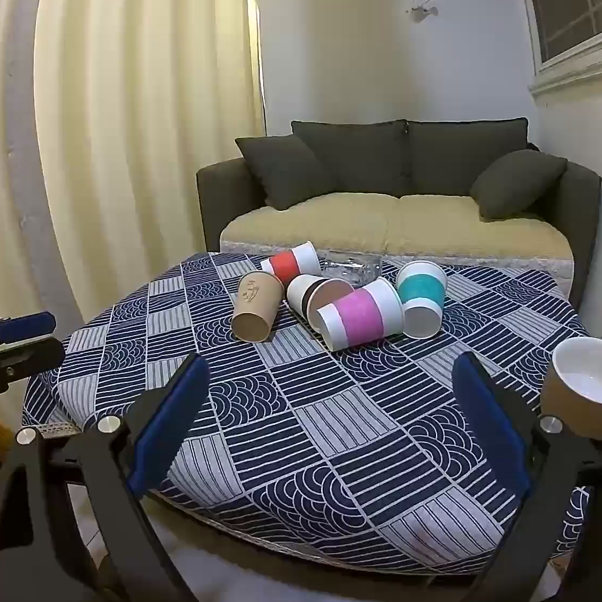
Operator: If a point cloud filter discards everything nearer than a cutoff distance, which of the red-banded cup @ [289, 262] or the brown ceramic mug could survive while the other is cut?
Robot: The red-banded cup.
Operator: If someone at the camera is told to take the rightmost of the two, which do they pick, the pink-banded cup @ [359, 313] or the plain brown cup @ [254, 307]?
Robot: The pink-banded cup.
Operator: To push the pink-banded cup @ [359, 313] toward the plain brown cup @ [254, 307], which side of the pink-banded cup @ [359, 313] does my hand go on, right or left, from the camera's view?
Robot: Right.
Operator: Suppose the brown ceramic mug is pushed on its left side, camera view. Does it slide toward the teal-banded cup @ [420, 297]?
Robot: No.
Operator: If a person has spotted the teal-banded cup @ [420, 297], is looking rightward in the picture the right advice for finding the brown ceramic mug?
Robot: Yes.
